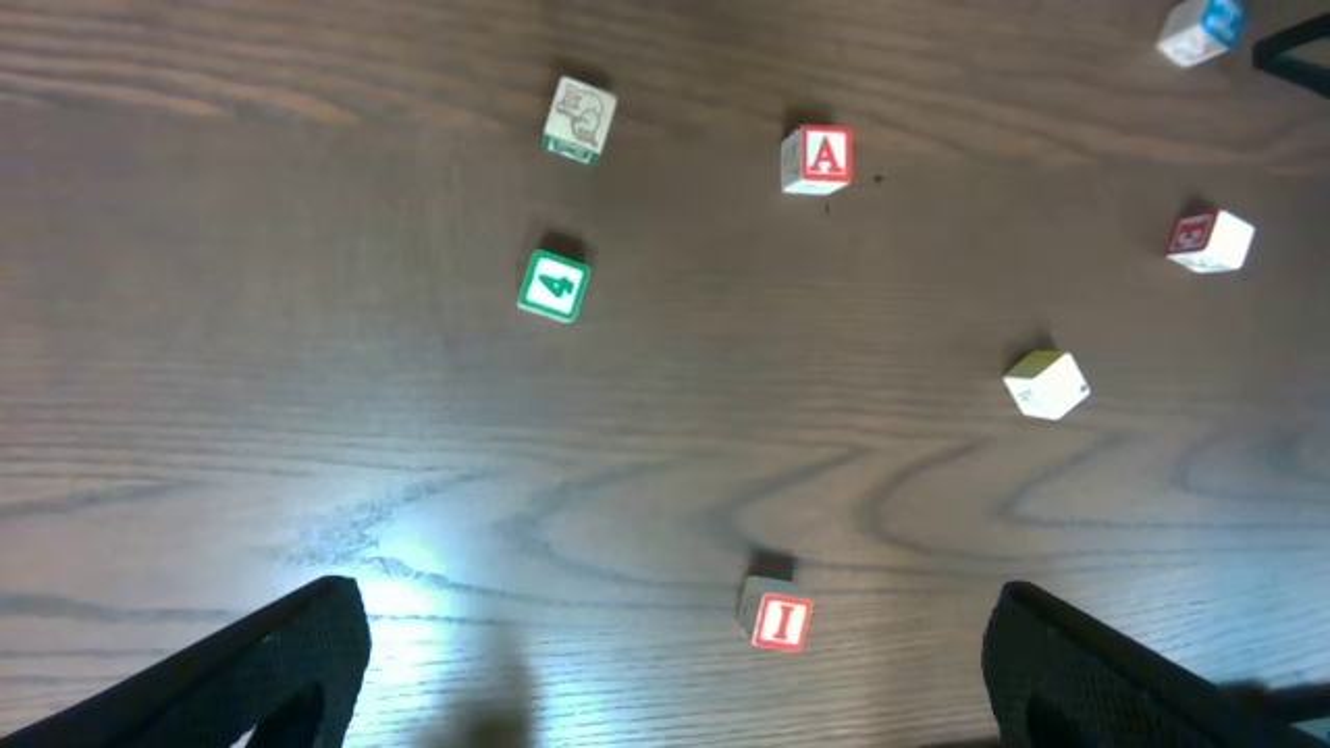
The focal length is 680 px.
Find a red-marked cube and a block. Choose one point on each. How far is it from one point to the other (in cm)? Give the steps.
Red-marked cube: at (774, 605), depth ≈ 37.3 cm
Block: at (819, 144), depth ≈ 36.4 cm
Difference across the image ≈ 25.3 cm
Depth difference = 37.3 − 36.4 = 0.9 cm
Total distance = √(difference across the image² + depth difference²) = √(25.3² + 0.9²) = 25.3 cm
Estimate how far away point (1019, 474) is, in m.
0.438
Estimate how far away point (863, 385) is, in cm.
41.0
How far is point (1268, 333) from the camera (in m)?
0.476
